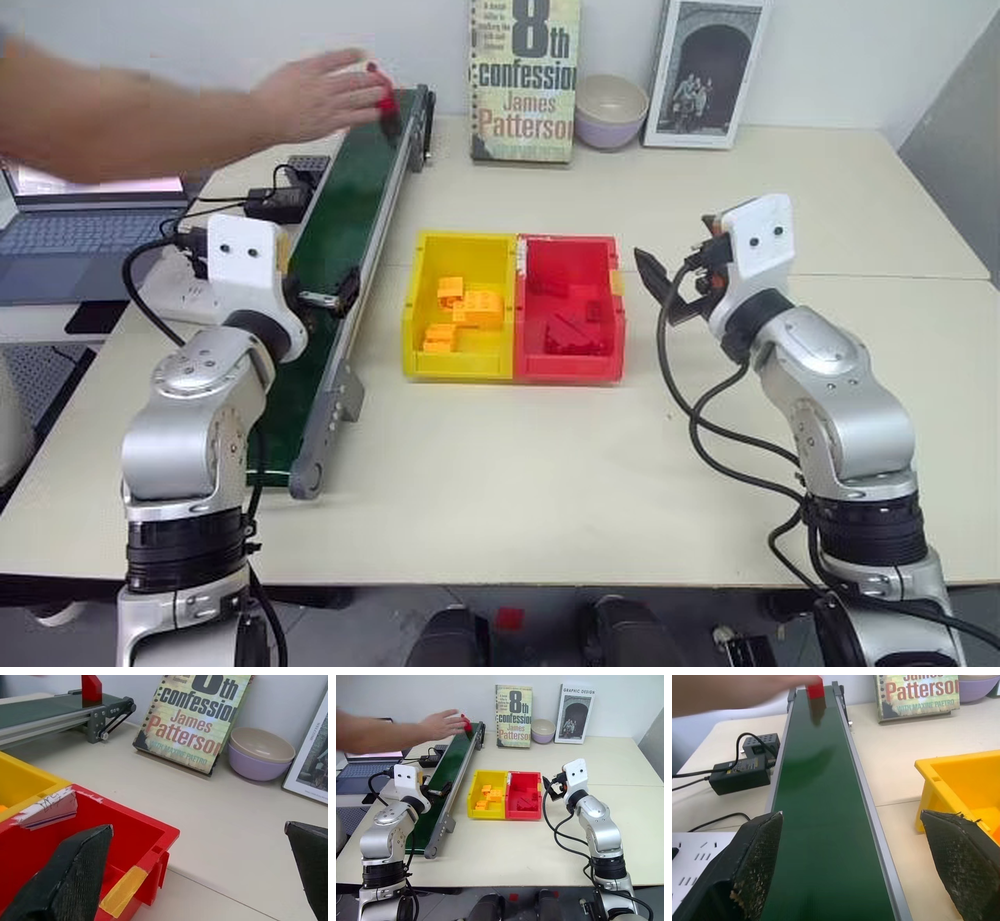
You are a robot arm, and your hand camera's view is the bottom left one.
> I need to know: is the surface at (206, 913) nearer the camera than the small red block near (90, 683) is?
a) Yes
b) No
a)
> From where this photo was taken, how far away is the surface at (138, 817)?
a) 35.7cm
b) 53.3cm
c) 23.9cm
c)
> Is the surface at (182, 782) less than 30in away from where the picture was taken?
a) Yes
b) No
a)
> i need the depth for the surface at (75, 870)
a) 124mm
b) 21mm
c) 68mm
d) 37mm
c)
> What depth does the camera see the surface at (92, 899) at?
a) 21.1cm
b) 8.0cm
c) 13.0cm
b)
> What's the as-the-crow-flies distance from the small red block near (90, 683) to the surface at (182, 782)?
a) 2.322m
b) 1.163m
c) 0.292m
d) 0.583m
c)
